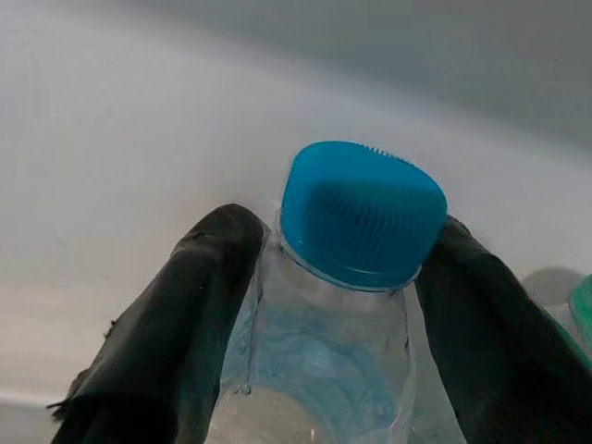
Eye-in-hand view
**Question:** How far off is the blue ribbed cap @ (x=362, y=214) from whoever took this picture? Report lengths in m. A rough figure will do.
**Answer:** 0.07 meters

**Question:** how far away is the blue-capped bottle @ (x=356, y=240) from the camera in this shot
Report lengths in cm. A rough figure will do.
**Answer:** 8 centimeters

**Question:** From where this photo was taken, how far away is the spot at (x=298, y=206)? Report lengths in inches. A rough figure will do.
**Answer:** 3 inches

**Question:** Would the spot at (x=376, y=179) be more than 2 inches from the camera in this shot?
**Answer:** Yep

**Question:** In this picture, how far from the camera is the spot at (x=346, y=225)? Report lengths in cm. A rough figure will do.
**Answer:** 8 centimeters

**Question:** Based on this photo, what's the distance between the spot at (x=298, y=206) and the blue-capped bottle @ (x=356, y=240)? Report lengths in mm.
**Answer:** 14 millimeters

